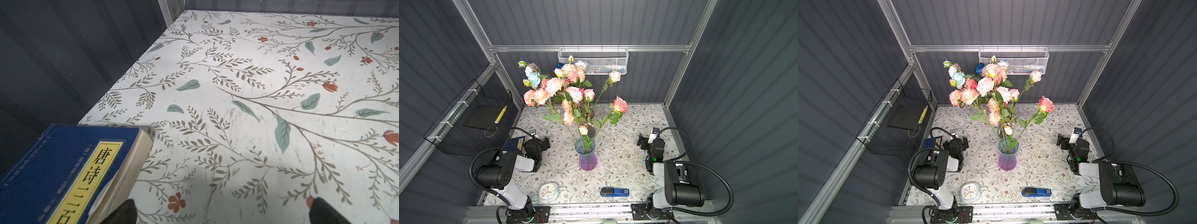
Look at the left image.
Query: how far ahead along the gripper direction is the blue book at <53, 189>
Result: 0.044 meters
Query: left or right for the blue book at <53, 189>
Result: left
